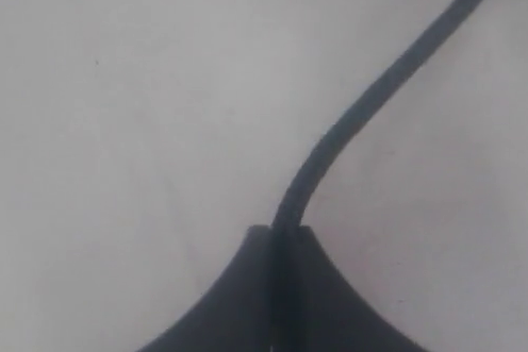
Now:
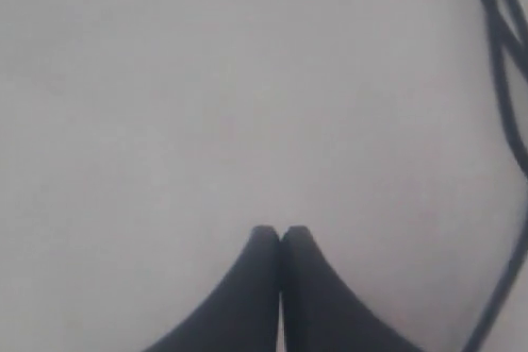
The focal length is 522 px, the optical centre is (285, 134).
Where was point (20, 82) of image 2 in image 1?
out of view
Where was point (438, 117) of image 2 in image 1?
out of view
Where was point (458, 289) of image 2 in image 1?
[502, 117]
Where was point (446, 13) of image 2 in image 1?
out of view
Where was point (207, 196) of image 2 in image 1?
out of view
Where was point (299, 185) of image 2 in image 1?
out of view
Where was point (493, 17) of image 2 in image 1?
out of view
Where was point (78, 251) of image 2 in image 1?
out of view
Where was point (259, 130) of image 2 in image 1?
out of view
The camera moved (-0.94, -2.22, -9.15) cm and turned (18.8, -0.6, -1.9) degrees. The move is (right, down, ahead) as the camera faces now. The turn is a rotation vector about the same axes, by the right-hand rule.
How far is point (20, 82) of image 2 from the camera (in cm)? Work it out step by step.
Same point in image 1: out of view, so can't triangulate
Estimated depth ≈ 36.1 cm
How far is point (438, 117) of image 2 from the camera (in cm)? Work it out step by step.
Same point in image 1: out of view, so can't triangulate
Estimated depth ≈ 30.8 cm
